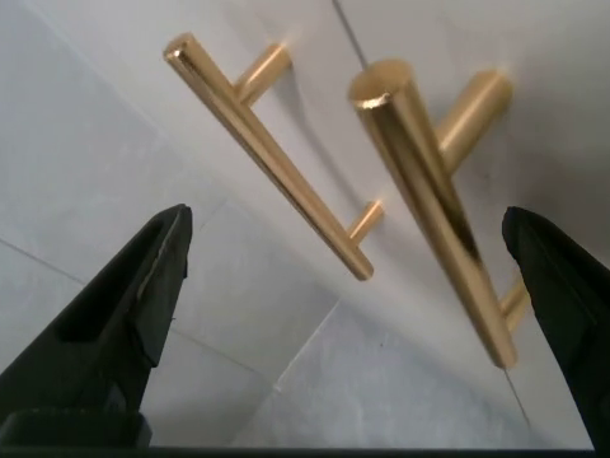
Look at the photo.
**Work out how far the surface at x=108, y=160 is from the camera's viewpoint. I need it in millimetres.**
502

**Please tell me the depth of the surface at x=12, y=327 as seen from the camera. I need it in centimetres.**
50.7

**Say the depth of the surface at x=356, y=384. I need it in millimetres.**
778

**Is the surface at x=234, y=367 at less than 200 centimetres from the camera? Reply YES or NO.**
YES.

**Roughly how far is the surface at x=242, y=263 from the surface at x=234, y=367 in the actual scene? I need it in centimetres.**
21.6

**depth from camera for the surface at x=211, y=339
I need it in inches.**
28.0

